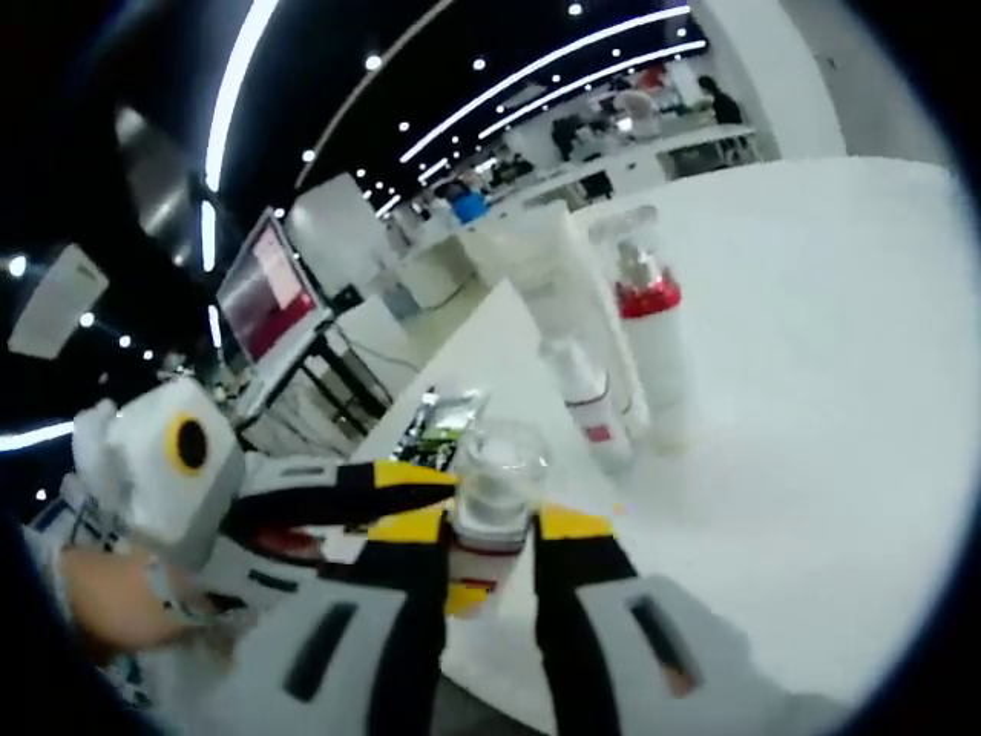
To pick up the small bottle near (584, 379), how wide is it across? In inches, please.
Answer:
1.1 in
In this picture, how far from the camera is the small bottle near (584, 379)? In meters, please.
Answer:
0.177 m
